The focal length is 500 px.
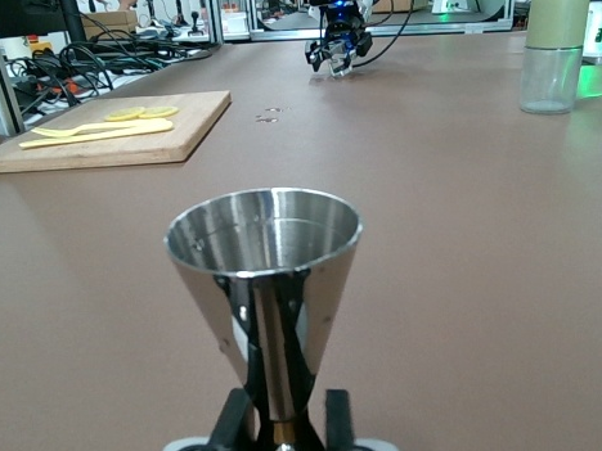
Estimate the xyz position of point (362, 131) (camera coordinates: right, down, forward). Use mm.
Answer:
(76, -117, 620)

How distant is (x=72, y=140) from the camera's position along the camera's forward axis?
604mm

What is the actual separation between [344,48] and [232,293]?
945 mm

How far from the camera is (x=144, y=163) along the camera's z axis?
0.557 metres

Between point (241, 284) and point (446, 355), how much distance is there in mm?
167

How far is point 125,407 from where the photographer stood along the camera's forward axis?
0.731 feet

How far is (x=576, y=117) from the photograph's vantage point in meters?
0.619

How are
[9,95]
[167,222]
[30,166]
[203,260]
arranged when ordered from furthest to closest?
1. [9,95]
2. [30,166]
3. [167,222]
4. [203,260]

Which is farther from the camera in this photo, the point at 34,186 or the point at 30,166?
the point at 30,166

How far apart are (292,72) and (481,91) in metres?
0.460

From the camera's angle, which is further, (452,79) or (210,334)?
(452,79)

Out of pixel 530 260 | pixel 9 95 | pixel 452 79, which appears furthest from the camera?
pixel 452 79

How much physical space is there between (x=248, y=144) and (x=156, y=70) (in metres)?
0.866

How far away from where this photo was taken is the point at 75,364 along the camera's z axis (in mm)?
253

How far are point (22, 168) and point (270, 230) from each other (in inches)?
20.36

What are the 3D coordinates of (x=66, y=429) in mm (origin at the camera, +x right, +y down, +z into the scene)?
(-100, 87, 214)

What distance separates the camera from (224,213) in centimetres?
13.6

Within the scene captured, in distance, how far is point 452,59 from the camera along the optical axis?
3.792 feet

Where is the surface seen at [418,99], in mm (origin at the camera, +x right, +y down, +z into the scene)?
(184, -197, 776)

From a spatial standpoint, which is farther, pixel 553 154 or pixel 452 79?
pixel 452 79

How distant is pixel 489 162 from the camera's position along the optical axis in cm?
48.9

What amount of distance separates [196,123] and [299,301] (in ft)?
1.874

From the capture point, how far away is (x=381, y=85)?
35.95 inches
